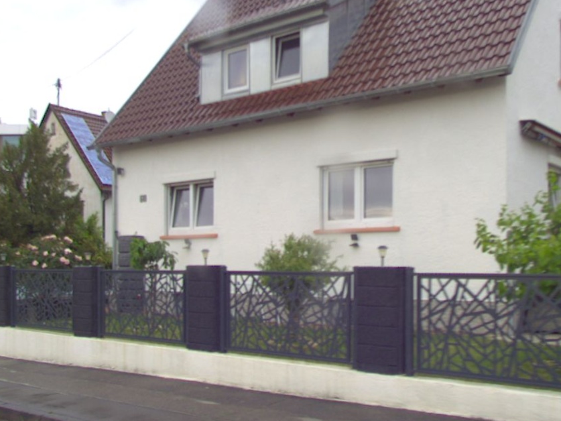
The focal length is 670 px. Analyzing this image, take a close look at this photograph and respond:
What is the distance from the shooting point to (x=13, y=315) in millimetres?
12066

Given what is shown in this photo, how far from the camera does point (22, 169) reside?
3025cm

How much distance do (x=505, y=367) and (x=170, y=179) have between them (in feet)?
32.0

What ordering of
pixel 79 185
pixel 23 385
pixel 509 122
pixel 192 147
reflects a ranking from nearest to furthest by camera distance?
pixel 509 122 < pixel 23 385 < pixel 192 147 < pixel 79 185

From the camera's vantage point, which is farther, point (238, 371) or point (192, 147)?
point (192, 147)

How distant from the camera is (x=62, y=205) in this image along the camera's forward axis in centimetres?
3020

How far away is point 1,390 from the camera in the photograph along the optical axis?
39.7ft

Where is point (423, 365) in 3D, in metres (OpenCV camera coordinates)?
(1.46, 1.54, 6.71)

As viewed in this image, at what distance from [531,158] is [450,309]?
18.6 ft

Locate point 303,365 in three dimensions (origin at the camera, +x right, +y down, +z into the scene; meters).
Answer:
(0.26, 1.74, 7.61)

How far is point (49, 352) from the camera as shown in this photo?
35.9ft

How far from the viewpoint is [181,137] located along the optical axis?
15272mm

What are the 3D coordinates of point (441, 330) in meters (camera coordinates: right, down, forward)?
(1.61, 1.16, 6.60)

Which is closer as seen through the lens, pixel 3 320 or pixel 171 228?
pixel 3 320

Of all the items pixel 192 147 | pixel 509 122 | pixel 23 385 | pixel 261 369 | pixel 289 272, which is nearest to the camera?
pixel 261 369

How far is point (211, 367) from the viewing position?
8.47 meters

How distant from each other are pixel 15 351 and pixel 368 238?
6566mm

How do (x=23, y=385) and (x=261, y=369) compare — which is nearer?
(x=261, y=369)

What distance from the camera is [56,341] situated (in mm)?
10852

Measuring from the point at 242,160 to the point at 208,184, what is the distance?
1371 millimetres

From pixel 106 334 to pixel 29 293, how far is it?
177 inches

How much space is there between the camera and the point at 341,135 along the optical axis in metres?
12.4

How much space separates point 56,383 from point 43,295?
10.3ft
